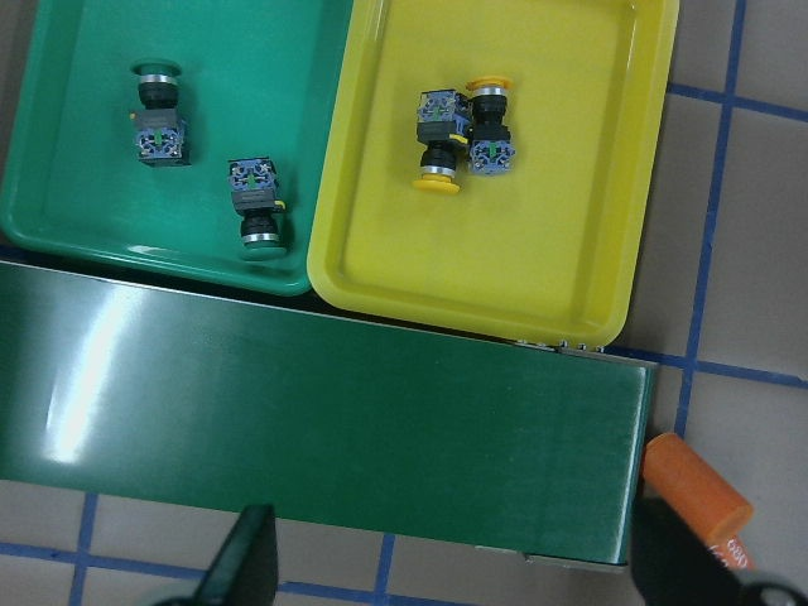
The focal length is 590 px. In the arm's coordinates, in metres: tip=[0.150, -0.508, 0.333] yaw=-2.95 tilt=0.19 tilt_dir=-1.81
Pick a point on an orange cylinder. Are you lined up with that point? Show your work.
Orange cylinder: at (700, 495)
Going straight down, the gripper lands at: (395, 406)
Offset right in the picture ≈ 0.231 m
Offset up in the picture ≈ -0.075 m
Picture right, in the arm's axes = (cos(yaw), sin(yaw)) = (cos(-2.95), sin(-2.95)) = (-0.982, -0.190)
Picture up, in the arm's axes = (-sin(yaw), cos(yaw)) = (0.190, -0.982)
Move = offset right × picture right + offset up × picture up = 0.231 × (-0.982, -0.190) + (-0.075) × (0.190, -0.982) = (-0.241, 0.030) m
Goal = tip + move = (0.150, -0.508) + (-0.241, 0.030) = (-0.091, -0.478) m
Distance to move = √((-0.241)² + 0.030²) = 0.243 m
Lined up (within 0.02 m)? 0.243 ≥ 0.02, so no
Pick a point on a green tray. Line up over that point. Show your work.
Green tray: at (259, 62)
Going straight down, the gripper lands at: (395, 406)
Offset right in the picture ≈ -0.103 m
Offset up in the picture ≈ 0.281 m
Picture right, in the arm's axes = (cos(yaw), sin(yaw)) = (cos(-2.95), sin(-2.95)) = (-0.982, -0.190)
Picture up, in the arm's axes = (-sin(yaw), cos(yaw)) = (0.190, -0.982)
Move = offset right × picture right + offset up × picture up = -0.103 × (-0.982, -0.190) + 0.281 × (0.190, -0.982) = (0.155, -0.256) m
Goal = tip + move = (0.150, -0.508) + (0.155, -0.256) = (0.305, -0.764) m
Distance to move = √(0.155² + (-0.256)²) = 0.299 m
Lined up already (within 0.02 m)? 0.299 ≥ 0.02, so no
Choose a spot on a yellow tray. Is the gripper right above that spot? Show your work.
Yellow tray: at (525, 255)
Going straight down, the gripper lands at: (395, 406)
Offset right in the picture ≈ 0.118 m
Offset up in the picture ≈ 0.118 m
Picture right, in the arm's axes = (cos(yaw), sin(yaw)) = (cos(-2.95), sin(-2.95)) = (-0.982, -0.190)
Picture up, in the arm's axes = (-sin(yaw), cos(yaw)) = (0.190, -0.982)
Move = offset right × picture right + offset up × picture up = 0.118 × (-0.982, -0.190) + 0.118 × (0.190, -0.982) = (-0.093, -0.138) m
Goal = tip + move = (0.150, -0.508) + (-0.093, -0.138) = (0.057, -0.646) m
Distance to move = √((-0.093)² + (-0.138)²) = 0.166 m
Lined up (within 0.02 m)? 0.166 ≥ 0.02, so no
